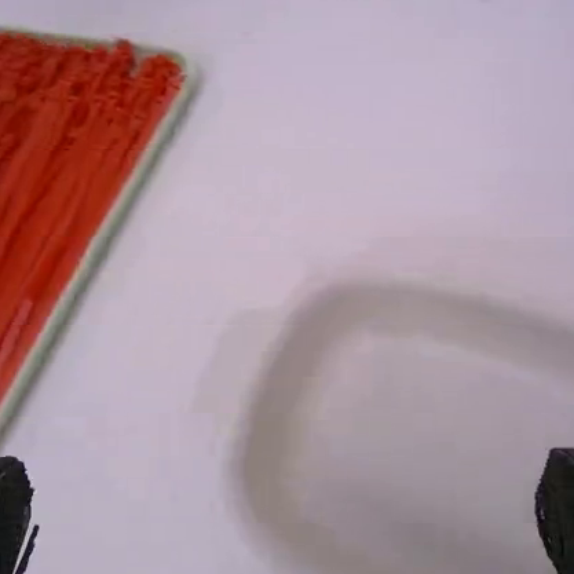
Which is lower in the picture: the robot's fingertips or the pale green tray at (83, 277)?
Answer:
the robot's fingertips
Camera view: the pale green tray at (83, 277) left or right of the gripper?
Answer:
left
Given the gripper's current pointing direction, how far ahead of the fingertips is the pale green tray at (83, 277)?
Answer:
about 23.5 centimetres
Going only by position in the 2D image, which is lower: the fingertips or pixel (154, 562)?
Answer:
pixel (154, 562)
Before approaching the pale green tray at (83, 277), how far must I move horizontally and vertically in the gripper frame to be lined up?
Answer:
left 12.7 centimetres / down 6.9 centimetres
